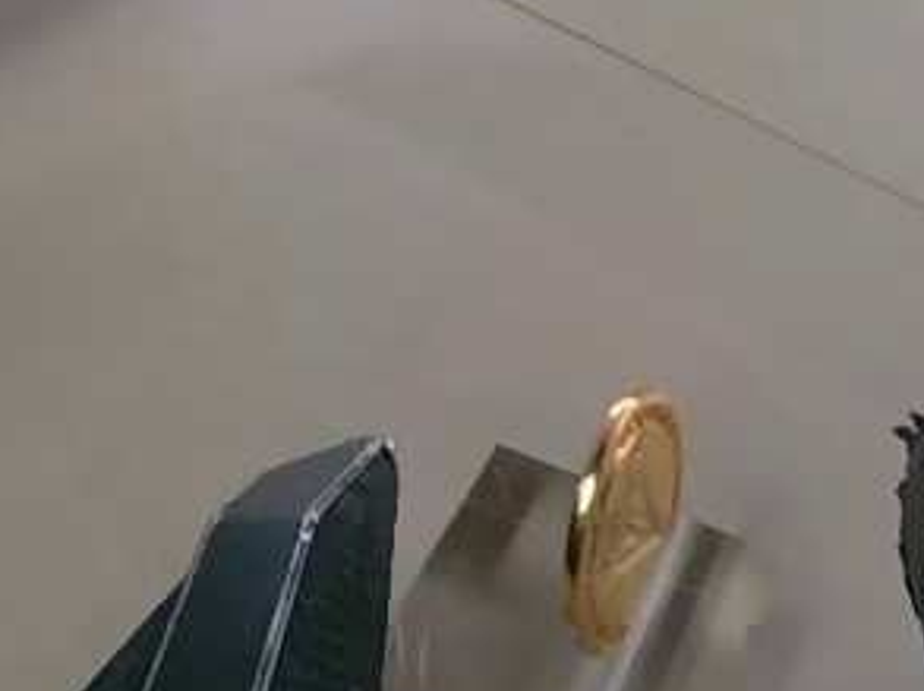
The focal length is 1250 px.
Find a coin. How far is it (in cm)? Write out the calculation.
Pixel: (625, 515)
Edges: (590, 652), (656, 389)
Span in pixels = √((656 - 590)² + (652 - 389)²) = 271 px
Actual span ≈ 2.7 cm
Distance from the camera = focal length · actual span / span in pixels = 1250 · 2.7 / 271 = 12.5 cm
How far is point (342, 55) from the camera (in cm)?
19.9
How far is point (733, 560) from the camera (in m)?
0.137
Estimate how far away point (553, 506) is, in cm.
13.9
